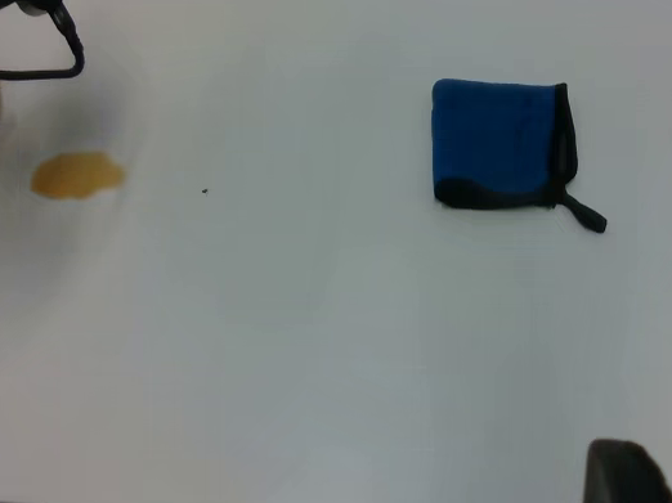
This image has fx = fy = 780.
Q: Could you work out the distance between the stain near (79, 174) and the blue rag near (502, 138)?
A: Roughly 32.2 cm in a straight line.
Q: What's the overall length of the stain near (79, 174)?
A: It's 6.7 cm long.
Q: Camera-to-blue rag range?
A: Looks like 60.1 cm.
